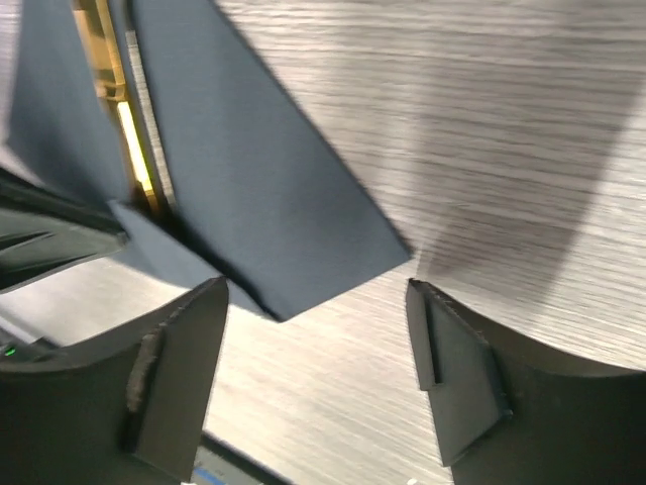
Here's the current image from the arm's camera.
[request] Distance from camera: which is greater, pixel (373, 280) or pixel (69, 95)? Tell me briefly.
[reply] In this photo, of pixel (373, 280) and pixel (69, 95), the more distant one is pixel (69, 95).
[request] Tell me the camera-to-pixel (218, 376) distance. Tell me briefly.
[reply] The distance between the lens and pixel (218, 376) is 0.289 m.
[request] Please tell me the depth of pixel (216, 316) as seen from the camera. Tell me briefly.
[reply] The distance from the camera to pixel (216, 316) is 0.134 m.
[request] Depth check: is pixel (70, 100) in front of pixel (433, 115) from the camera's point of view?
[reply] No.
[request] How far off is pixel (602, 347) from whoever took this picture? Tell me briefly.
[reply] Pixel (602, 347) lies at roughly 0.134 m from the camera.
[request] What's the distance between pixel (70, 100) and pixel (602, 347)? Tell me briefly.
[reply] As the crow flies, pixel (70, 100) to pixel (602, 347) is 0.264 m.
